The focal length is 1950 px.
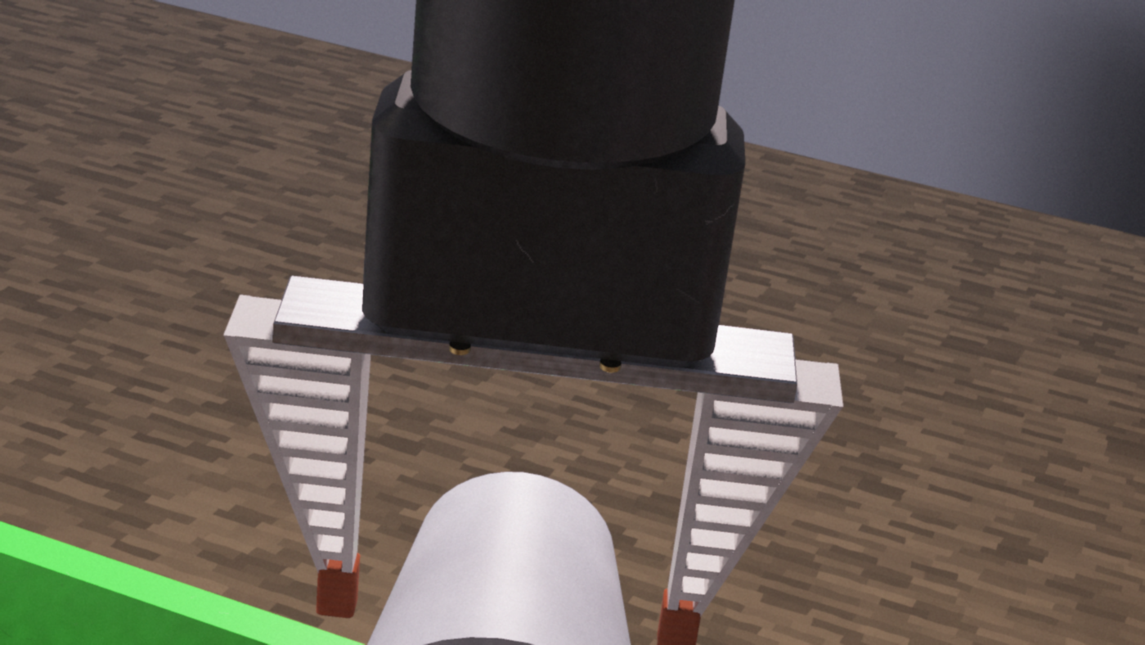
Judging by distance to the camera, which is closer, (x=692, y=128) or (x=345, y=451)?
(x=692, y=128)

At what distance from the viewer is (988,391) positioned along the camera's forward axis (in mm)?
3719

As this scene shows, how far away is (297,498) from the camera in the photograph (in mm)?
468

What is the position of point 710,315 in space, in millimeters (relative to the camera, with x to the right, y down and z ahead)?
(30, -2, 428)

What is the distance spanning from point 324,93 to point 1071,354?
6.475 ft

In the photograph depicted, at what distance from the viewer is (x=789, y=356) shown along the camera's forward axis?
448mm

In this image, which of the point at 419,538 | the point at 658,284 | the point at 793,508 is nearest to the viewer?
the point at 658,284

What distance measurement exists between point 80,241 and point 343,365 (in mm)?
3518

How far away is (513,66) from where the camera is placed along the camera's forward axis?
0.38 m

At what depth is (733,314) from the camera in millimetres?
3907

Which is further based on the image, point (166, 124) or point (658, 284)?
point (166, 124)

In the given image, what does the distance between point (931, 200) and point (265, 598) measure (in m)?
2.40

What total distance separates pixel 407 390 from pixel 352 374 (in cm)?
299.1

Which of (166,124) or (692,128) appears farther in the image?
(166,124)

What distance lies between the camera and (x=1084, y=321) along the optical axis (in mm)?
4100

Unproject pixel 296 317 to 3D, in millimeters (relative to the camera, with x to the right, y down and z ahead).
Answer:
(-62, -1, 440)

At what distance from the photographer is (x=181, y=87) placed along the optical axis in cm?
476.9

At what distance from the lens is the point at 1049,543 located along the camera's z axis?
10.508 feet

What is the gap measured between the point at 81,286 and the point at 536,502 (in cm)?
328.4

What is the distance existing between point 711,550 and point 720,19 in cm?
13.9

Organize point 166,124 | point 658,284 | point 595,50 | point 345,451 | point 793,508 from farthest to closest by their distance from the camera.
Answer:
point 166,124 → point 793,508 → point 345,451 → point 658,284 → point 595,50

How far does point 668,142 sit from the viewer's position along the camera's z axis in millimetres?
396

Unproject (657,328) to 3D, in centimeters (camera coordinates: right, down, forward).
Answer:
(1.9, 0.1, 42.8)
